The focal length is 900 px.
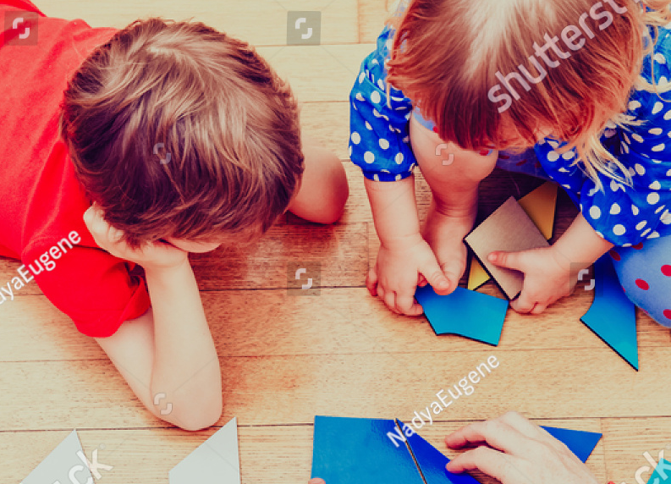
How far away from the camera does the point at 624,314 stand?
4.08 ft

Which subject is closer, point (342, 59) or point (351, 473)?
point (351, 473)

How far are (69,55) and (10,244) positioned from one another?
26cm

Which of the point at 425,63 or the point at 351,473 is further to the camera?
the point at 351,473

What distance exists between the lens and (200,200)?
0.92 m

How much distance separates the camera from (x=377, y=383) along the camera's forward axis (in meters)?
1.22

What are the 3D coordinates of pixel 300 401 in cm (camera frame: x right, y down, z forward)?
(-5, 22, 121)

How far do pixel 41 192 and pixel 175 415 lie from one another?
328mm

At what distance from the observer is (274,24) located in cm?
141

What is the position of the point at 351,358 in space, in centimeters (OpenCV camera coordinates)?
(2, 16, 123)

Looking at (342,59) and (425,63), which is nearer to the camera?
(425,63)

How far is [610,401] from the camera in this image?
3.98ft

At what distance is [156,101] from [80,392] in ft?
1.63

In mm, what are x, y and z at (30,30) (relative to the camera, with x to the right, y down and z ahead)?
(-407, -280, 1204)

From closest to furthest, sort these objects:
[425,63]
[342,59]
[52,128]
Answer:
[425,63] → [52,128] → [342,59]

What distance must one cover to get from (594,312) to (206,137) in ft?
2.05

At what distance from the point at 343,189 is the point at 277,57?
265mm

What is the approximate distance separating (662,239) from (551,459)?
31 centimetres

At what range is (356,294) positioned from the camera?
1.26 m

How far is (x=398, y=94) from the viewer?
1.11 meters

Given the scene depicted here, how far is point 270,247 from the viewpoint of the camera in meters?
1.29

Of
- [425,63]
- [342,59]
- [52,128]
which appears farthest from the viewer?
[342,59]

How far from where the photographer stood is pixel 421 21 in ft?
2.94
